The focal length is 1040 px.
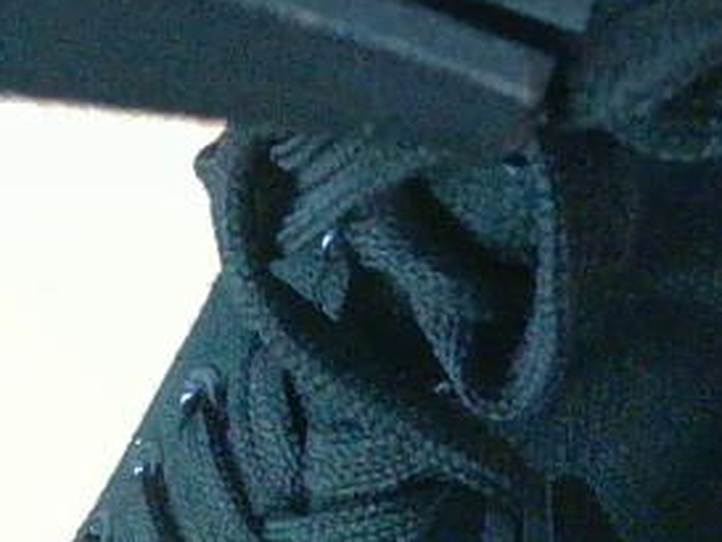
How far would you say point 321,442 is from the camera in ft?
0.342

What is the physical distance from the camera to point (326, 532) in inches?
4.28

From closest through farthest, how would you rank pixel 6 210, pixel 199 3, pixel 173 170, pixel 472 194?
pixel 199 3 → pixel 472 194 → pixel 173 170 → pixel 6 210

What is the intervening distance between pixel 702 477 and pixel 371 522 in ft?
0.105

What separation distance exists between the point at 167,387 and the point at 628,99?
98 mm

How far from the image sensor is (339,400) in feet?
0.315

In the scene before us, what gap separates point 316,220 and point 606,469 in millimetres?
35

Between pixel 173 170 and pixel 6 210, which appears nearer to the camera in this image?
pixel 173 170

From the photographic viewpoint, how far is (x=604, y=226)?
76 mm

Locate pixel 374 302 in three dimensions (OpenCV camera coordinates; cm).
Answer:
(0.1, 0.3, 9.1)

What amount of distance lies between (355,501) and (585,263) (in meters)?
0.041

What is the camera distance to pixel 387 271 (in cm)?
8.5

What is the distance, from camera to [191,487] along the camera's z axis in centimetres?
12.5

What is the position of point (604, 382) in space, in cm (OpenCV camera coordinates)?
(2.2, 1.0, 9.3)

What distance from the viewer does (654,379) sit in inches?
3.64

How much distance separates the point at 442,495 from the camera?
0.087 m

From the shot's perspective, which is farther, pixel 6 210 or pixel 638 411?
pixel 6 210

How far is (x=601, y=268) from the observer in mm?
77

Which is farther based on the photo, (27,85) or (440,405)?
(440,405)

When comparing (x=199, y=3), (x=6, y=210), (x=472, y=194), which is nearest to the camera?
(x=199, y=3)

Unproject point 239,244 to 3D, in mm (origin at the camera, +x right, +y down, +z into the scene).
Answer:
(-10, -2, 90)

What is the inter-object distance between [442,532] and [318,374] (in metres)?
0.019
